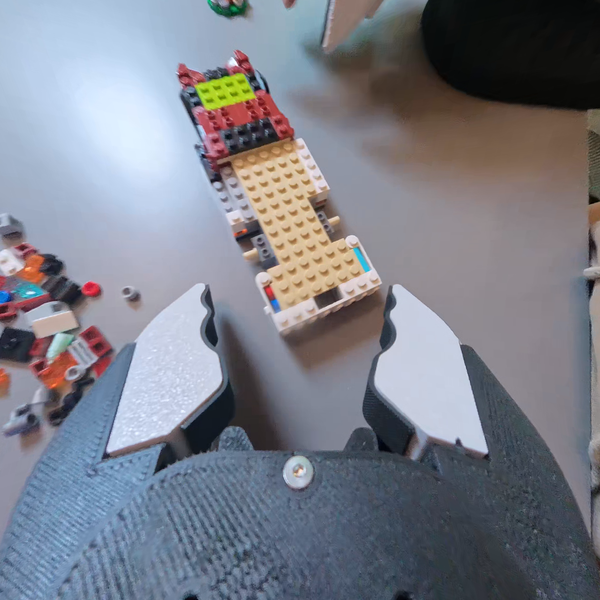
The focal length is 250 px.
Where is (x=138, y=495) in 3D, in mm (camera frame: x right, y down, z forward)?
(-30, 36, 46)

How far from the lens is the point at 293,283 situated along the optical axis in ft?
0.448

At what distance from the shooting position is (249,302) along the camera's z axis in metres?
0.153

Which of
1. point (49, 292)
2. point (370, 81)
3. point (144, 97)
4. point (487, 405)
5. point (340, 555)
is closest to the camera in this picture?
point (340, 555)

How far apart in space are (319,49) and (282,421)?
282mm

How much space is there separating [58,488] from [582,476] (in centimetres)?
24.2

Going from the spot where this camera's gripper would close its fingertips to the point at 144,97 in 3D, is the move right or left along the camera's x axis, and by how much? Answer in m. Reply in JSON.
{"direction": "left", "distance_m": 0.111}

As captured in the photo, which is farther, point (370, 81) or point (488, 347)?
point (370, 81)

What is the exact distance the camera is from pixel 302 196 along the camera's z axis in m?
0.151

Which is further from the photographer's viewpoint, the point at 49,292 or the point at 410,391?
the point at 49,292

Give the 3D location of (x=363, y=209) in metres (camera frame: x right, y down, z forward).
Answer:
(0.044, -0.063, 0.176)

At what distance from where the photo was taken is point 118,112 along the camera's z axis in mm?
175

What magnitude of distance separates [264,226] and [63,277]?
0.115m

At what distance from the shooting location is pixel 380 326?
15.7cm

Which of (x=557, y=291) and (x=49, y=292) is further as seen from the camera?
(x=557, y=291)

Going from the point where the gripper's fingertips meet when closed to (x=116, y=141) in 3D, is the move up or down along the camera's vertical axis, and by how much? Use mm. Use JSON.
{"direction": "up", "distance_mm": 98}

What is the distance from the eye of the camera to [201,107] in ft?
0.507

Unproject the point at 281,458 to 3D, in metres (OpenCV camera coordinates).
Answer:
(-0.004, 0.033, 0.052)

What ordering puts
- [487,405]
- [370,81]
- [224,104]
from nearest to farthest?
[487,405]
[224,104]
[370,81]

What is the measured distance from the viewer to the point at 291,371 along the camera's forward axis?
0.478ft

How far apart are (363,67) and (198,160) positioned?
0.159 meters

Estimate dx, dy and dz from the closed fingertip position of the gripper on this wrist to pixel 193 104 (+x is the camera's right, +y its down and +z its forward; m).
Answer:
(-0.065, -0.112, 0.012)

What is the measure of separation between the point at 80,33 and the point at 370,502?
1.068 ft

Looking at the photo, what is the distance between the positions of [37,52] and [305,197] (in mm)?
225

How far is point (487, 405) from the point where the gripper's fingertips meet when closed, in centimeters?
9.9

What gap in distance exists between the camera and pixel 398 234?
6.84 inches

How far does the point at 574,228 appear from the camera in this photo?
0.188 meters
